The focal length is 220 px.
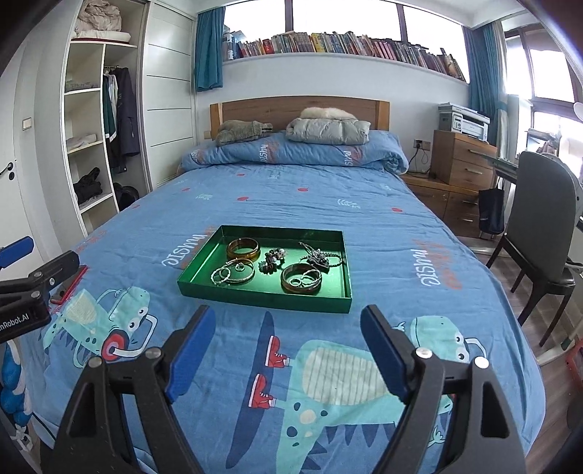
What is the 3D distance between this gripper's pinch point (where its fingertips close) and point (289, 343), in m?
0.195

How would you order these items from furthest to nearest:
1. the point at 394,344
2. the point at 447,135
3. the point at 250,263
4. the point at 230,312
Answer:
the point at 447,135 > the point at 250,263 > the point at 230,312 > the point at 394,344

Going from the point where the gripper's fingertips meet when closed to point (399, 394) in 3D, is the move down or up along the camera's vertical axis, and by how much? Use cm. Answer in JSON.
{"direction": "down", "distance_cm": 1.7}

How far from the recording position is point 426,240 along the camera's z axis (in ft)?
1.768

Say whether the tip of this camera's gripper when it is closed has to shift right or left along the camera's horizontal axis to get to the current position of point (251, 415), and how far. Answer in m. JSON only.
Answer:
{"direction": "left", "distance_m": 0.046}

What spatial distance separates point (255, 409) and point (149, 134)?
1789 millimetres

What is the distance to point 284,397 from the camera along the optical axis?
0.227 meters

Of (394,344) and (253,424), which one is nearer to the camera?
(394,344)

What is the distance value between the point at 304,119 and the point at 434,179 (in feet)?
3.723

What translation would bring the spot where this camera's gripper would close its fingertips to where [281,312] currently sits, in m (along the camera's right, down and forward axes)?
(-0.013, 0.070, 0.214)

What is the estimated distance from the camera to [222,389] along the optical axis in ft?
0.766

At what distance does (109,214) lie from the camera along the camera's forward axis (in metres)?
1.197

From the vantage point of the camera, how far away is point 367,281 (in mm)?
405

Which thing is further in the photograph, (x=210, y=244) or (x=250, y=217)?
(x=250, y=217)

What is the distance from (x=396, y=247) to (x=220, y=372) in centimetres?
46.6

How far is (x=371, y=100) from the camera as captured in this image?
1445 mm

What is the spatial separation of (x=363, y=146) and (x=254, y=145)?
712mm

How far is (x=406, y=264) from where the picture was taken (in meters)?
0.443

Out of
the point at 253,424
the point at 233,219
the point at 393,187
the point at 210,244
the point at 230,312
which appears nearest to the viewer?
the point at 253,424

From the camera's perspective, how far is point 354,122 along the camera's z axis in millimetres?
1272

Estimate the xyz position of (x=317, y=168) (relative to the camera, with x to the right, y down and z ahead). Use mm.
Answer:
(174, -459, 1283)

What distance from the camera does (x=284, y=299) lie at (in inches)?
13.33

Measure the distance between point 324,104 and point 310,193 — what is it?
1174 mm

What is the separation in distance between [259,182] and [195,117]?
1436 mm

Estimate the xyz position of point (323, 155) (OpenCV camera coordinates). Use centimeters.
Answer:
(21.4, -56.2, 131.6)

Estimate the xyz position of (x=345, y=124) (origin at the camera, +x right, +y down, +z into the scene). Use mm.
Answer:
(364, -783, 1261)

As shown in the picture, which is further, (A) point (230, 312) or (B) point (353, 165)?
(B) point (353, 165)
